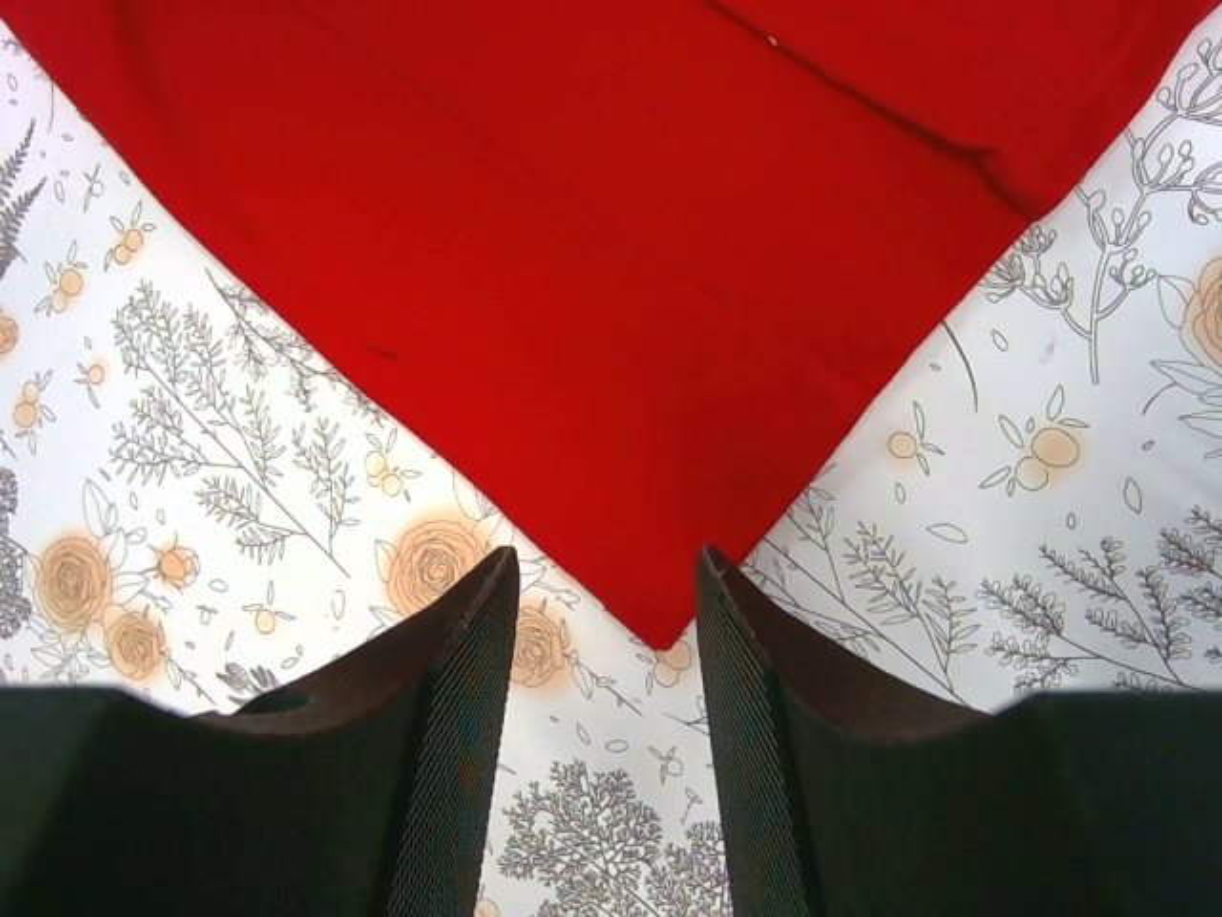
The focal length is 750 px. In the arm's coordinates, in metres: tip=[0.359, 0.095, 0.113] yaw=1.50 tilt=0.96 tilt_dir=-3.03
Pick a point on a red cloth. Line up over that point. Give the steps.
Red cloth: pixel (604, 220)
Where the gripper would land: (683, 546)
Error right in the image ≈ -0.026 m
Error up in the image ≈ 0.108 m
Image right, in the arm's axes = (cos(yaw), sin(yaw)) = (cos(1.50), sin(1.50)) = (0.071, 0.997)
Image up, in the arm's axes = (-sin(yaw), cos(yaw)) = (-0.997, 0.071)
Move = error right × image right + error up × image up = -0.026 × (0.071, 0.997) + 0.108 × (-0.997, 0.071) = (-0.110, -0.018) m
Target = tip + move = (0.359, 0.095) + (-0.110, -0.018) = (0.249, 0.077) m
Length of the move = √((-0.110)² + (-0.018)²) = 0.111 m
Already lined up (within 0.02 m)? 0.111 ≥ 0.02, so no
